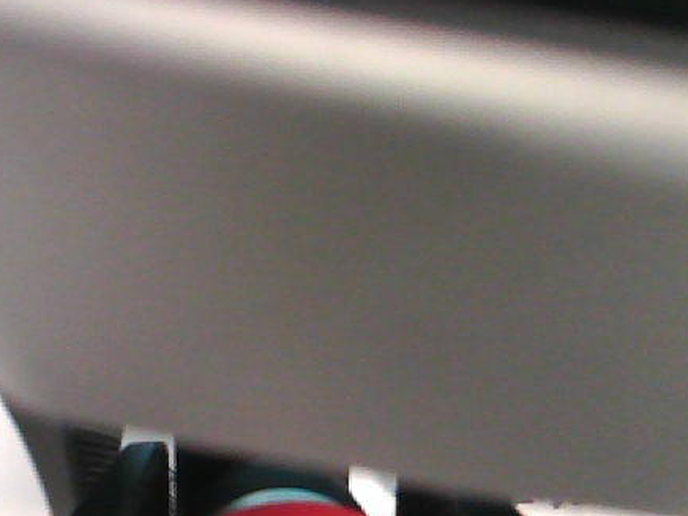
Query: How far from the camera would you say point (x=613, y=382) is? Report lengths in inches. A rough figure will do. Digits only.
Result: 3
Query: Estimate, in the real 3D scene, the distance from point (x=27, y=466) to point (x=613, y=382). Report lengths in inches. A rough figure will do. Digits only.
Result: 16
Query: How far is point (x=104, y=314) from where the picture was taken? Report lengths in inches. A rough figure will do. Digits only.
Result: 3
Query: How far is point (x=27, y=466) from where the picture was taken? Report lengths in inches. A rough figure will do. Digits only.
Result: 16
Query: I want to know how far point (x=104, y=314) is from point (x=44, y=209). Report lengths in inches. A rough figure will do. Digits only.
Result: 1
Query: the camera and point (x=463, y=363) less than 3.9 inches apart? Yes or no?
Result: yes
Query: Compute the depth of point (x=434, y=450) in camera coordinates. Report lengths in inches. A rough figure will do. Digits only.
Result: 4
